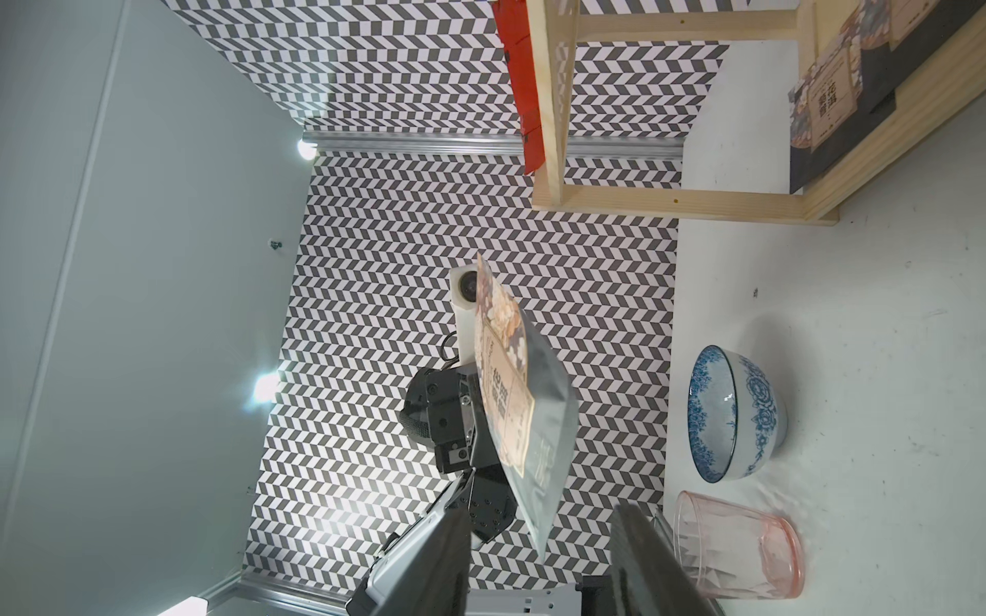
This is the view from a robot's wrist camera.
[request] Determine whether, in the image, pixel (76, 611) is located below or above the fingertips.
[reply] Pixel (76, 611) appears below the fingertips in the image.
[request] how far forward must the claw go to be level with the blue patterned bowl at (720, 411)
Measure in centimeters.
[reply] 21.5 cm.
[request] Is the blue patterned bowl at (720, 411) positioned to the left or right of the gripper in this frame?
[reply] Confirmed: right.
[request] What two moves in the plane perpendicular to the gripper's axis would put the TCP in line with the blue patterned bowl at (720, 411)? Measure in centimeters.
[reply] It's 20.4 cm right and 14.5 cm down in the gripper's frame.
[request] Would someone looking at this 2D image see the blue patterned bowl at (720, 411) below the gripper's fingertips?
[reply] No.
